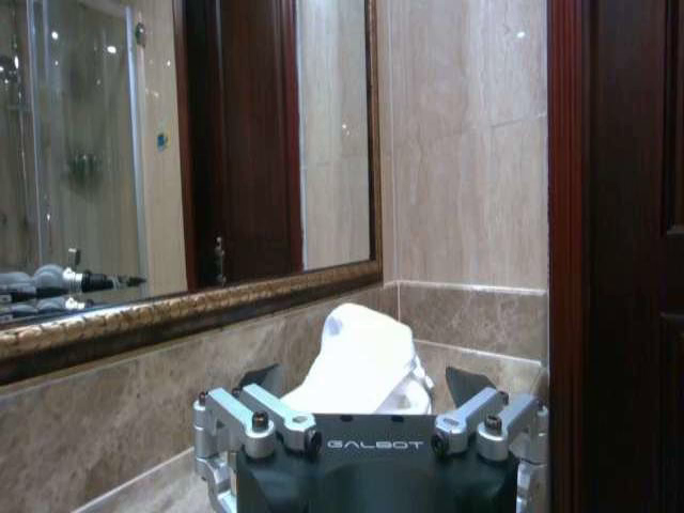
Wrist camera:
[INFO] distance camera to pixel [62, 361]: 37.1cm
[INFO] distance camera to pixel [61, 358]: 36.9cm
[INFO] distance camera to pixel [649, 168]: 69.7cm
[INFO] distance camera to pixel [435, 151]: 88.3cm
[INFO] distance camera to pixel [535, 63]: 74.5cm
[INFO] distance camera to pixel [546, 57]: 73.2cm
